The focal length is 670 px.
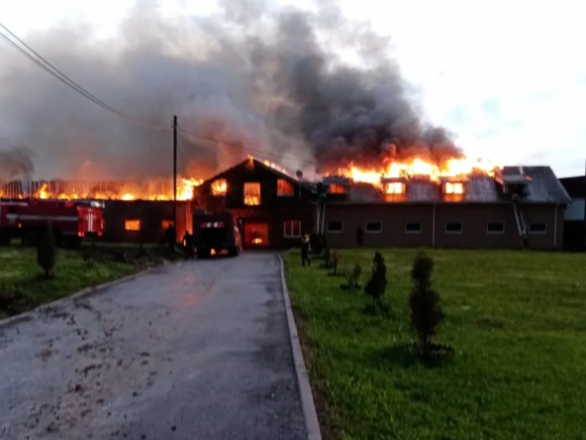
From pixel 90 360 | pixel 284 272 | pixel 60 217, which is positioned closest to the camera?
pixel 90 360

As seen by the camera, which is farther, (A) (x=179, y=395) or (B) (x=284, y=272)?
(B) (x=284, y=272)

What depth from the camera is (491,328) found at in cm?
1105

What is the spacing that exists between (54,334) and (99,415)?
16.2 ft

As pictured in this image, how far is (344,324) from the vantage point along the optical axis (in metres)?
11.4

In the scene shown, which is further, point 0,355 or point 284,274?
point 284,274

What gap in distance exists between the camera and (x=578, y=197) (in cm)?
5056

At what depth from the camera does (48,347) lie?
9555mm

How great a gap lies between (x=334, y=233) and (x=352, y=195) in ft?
10.3

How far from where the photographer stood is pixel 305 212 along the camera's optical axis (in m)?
47.2

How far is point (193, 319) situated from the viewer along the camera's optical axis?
40.7ft

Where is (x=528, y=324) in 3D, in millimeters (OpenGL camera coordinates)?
(3985, -1770, -11424)

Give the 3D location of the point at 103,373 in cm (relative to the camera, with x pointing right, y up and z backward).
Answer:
(-224, -180, -792)

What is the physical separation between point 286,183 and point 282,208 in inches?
69.9

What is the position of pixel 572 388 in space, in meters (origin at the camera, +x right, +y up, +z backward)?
(2.92, -1.76, -7.03)

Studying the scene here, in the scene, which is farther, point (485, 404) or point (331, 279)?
point (331, 279)

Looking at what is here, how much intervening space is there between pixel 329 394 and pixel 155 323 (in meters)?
5.97

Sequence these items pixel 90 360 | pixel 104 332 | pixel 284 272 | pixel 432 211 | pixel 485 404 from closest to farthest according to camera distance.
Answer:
pixel 485 404 → pixel 90 360 → pixel 104 332 → pixel 284 272 → pixel 432 211

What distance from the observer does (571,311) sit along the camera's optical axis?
42.9 ft

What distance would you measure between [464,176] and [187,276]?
104 feet

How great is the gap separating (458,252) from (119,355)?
1216 inches

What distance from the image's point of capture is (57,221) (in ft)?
113

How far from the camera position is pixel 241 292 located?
55.8 feet
